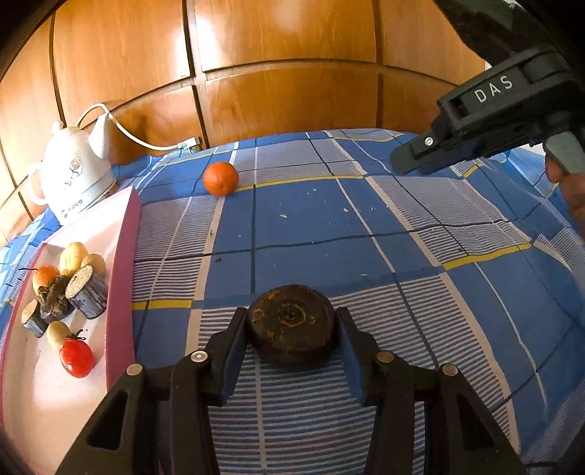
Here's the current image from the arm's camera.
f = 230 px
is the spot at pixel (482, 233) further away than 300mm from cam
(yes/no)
no

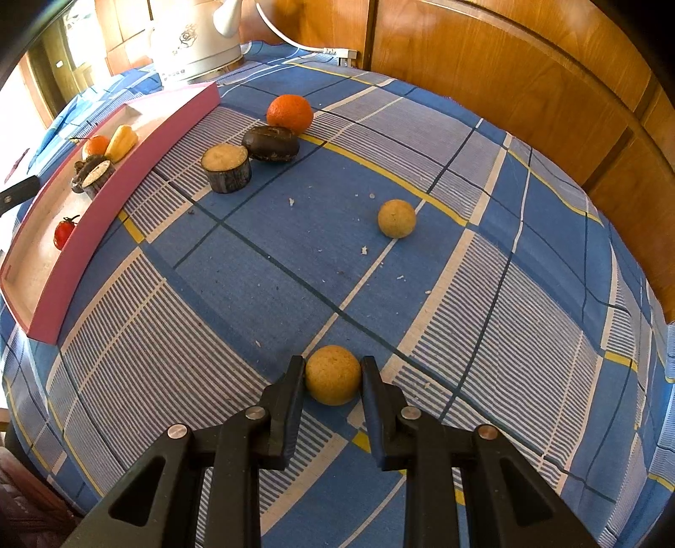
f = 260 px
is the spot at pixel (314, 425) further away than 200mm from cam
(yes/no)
no

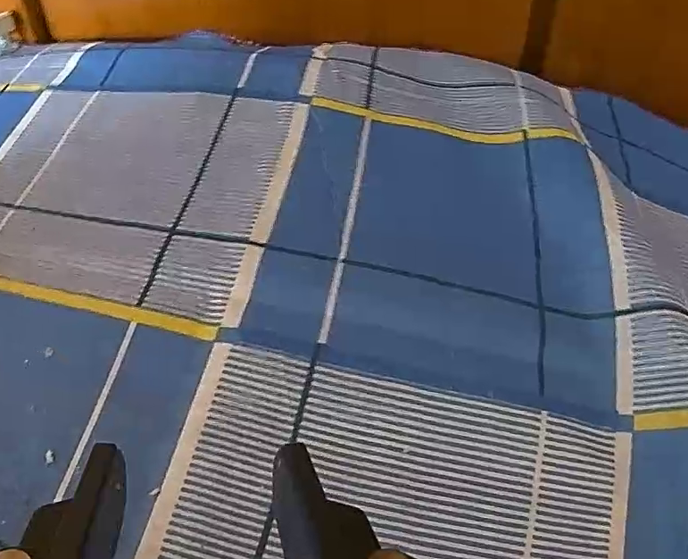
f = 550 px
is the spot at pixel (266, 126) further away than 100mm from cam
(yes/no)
yes

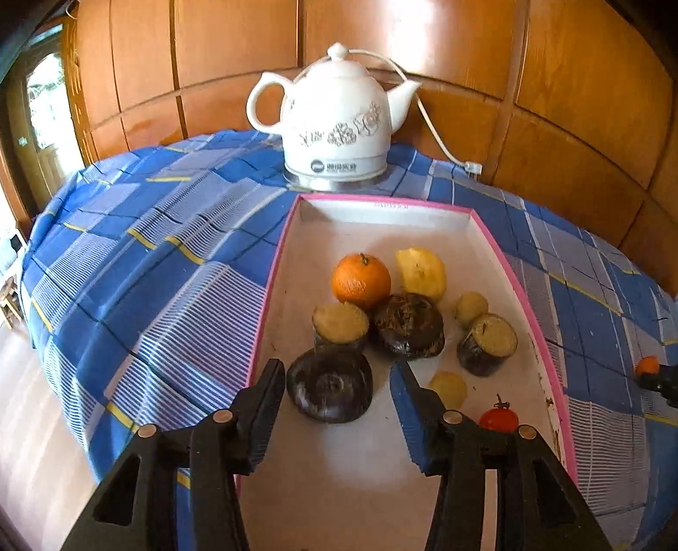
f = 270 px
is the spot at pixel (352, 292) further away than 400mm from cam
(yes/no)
no

